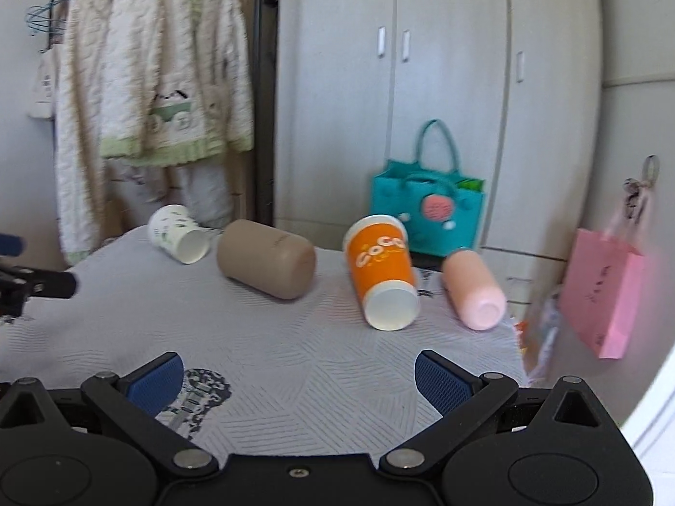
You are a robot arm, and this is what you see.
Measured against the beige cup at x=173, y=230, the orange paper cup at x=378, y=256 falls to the right in the image.
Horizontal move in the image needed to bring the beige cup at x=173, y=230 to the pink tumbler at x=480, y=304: right.
